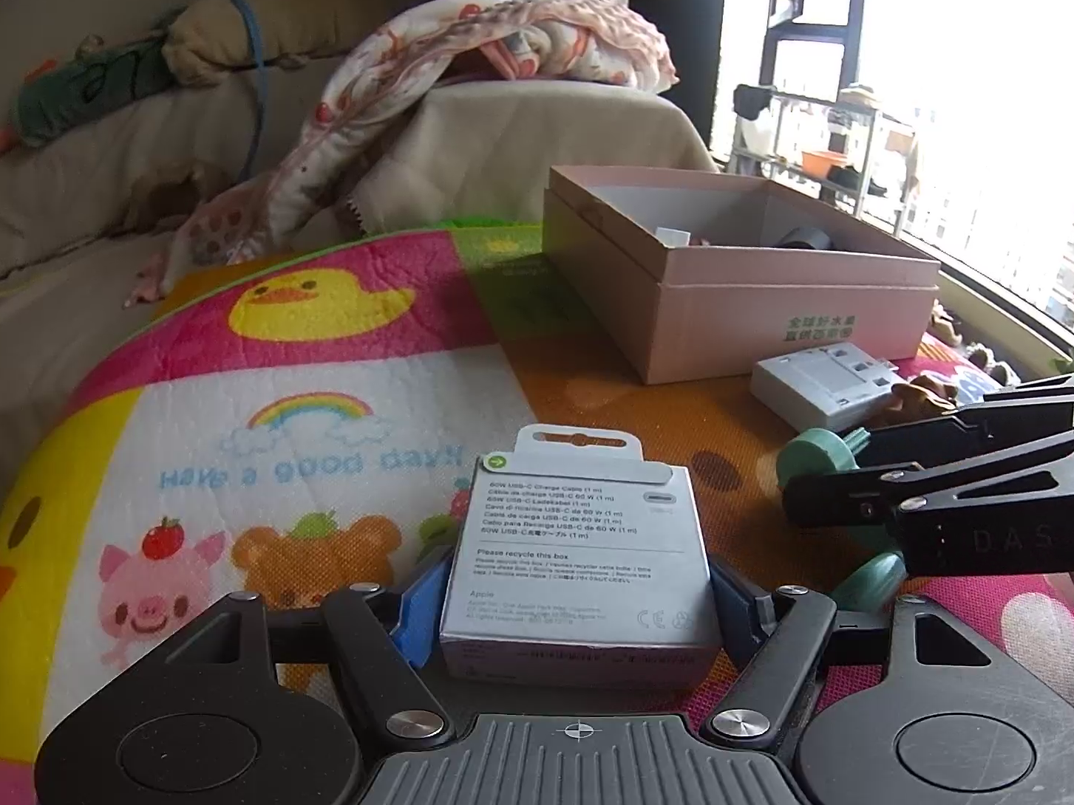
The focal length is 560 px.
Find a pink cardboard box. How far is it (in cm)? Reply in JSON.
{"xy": [721, 307], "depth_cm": 24.0}
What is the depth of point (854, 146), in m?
2.01
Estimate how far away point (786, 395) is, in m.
0.23
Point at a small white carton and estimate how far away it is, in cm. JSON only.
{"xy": [581, 577], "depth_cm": 12.6}
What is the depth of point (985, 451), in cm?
17.3
